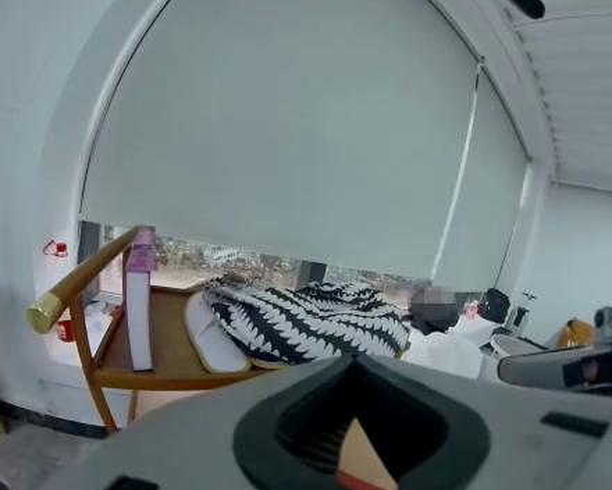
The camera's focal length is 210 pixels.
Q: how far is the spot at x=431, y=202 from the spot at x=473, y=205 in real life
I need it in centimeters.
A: 58.7
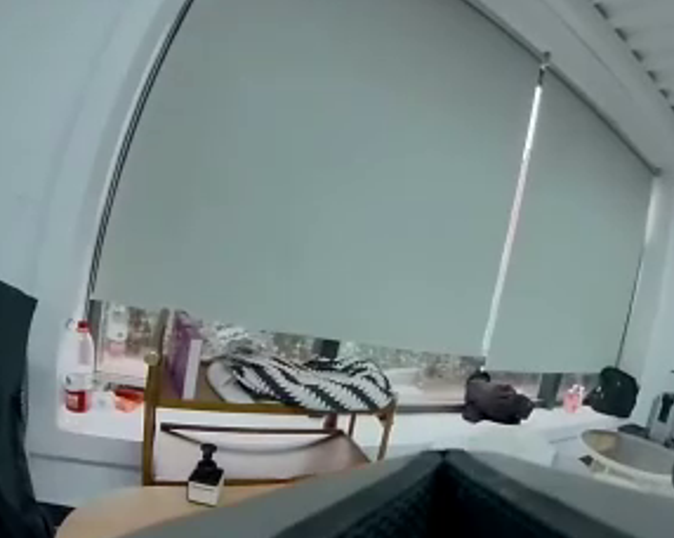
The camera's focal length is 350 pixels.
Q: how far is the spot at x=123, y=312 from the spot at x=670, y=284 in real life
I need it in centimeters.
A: 381.1
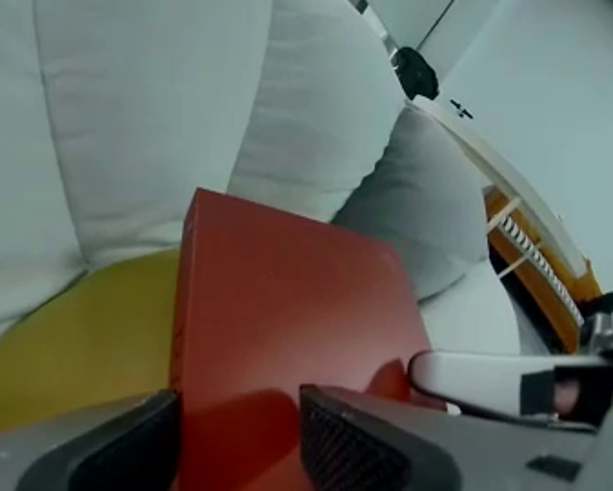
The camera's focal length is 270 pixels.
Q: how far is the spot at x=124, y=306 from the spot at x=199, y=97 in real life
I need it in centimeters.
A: 17.4
